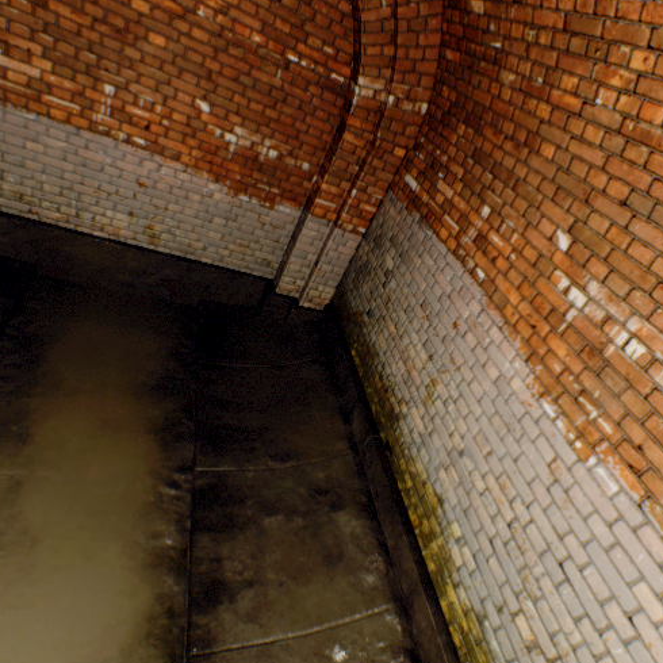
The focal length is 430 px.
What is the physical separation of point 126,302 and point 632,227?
4.79 metres

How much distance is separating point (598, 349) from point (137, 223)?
14.6 ft

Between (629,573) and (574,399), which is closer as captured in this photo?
(629,573)

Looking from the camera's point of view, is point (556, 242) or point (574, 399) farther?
point (556, 242)

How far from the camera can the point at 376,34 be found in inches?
145

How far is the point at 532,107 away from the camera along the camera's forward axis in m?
2.65

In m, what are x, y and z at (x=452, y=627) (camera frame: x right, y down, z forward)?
(0.78, 1.89, 2.81)

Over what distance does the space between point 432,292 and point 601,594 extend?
2.27 metres

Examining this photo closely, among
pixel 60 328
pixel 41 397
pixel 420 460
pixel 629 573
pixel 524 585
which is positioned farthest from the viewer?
pixel 60 328

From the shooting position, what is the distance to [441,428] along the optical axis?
10.6ft

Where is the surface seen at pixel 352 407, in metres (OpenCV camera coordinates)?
(0.22, 0.74, 4.28)

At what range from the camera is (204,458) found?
3749mm

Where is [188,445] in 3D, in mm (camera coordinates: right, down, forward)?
(-1238, 993, 3925)

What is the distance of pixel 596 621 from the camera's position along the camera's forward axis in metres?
2.01

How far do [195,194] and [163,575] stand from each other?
3486 millimetres

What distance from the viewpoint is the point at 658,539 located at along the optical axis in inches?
71.8

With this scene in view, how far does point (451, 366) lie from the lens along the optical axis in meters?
3.23

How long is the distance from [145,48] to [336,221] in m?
2.29

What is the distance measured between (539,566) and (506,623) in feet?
1.37

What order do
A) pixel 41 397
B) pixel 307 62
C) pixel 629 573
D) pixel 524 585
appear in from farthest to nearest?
1. pixel 307 62
2. pixel 41 397
3. pixel 524 585
4. pixel 629 573

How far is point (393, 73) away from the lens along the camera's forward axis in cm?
384

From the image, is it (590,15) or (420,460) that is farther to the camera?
(420,460)

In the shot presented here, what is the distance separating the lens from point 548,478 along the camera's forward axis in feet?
7.70
